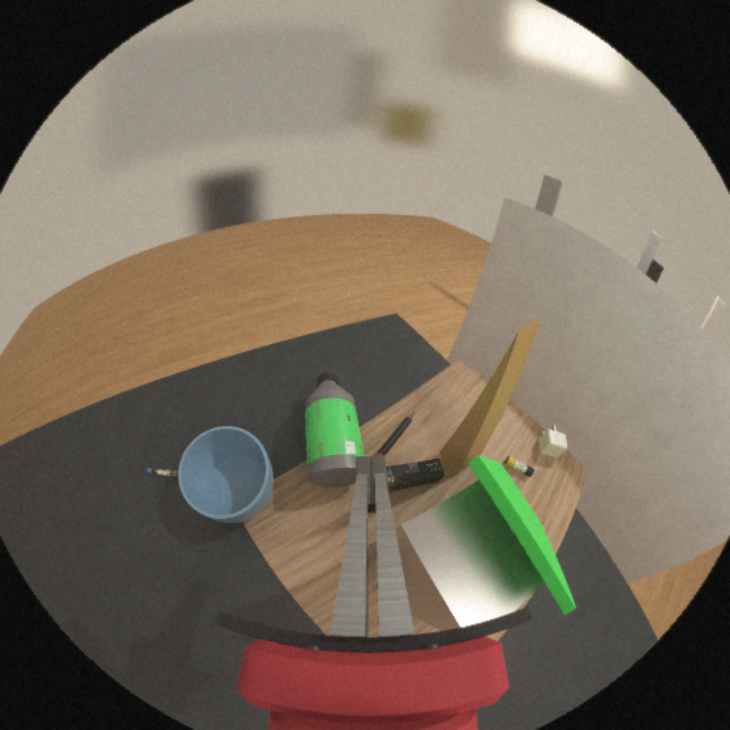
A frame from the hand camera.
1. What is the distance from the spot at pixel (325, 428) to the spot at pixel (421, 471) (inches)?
4.9
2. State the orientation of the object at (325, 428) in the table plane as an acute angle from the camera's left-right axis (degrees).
80
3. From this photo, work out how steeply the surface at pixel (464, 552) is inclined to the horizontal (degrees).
0
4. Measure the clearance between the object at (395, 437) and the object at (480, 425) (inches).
2.3
